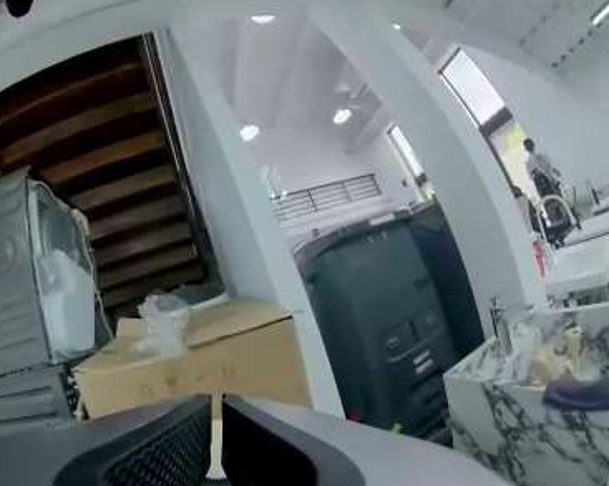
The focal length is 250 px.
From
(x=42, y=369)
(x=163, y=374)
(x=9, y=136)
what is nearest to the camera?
(x=163, y=374)

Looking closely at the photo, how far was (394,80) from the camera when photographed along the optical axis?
3.683 feet

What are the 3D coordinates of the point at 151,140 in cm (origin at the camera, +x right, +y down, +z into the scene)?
(-101.7, -76.2, 148.2)

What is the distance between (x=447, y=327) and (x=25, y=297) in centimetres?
168.0

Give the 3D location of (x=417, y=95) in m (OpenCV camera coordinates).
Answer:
(0.518, -0.636, 1.052)

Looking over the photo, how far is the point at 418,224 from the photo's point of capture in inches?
47.84

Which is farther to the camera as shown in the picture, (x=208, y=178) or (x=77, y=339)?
(x=208, y=178)

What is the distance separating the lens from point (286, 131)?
9.652 feet

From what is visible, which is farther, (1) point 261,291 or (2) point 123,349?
(1) point 261,291

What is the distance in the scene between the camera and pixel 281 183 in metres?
2.800

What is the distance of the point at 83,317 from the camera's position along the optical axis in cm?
73.1

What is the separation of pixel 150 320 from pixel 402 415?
0.958 metres

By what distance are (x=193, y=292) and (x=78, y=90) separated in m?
1.474

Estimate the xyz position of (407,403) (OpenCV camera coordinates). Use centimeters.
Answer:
(42.5, 58.7, 86.2)

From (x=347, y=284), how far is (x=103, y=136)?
1.763 metres

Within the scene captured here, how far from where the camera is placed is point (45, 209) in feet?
2.270

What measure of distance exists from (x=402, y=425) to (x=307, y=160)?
9.021ft

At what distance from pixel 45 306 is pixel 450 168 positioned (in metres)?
1.659

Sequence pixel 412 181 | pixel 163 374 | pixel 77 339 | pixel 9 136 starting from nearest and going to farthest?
pixel 163 374 → pixel 77 339 → pixel 9 136 → pixel 412 181

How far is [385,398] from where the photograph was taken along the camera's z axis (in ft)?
2.830

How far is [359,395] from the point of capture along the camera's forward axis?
0.911m

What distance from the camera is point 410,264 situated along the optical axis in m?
1.091
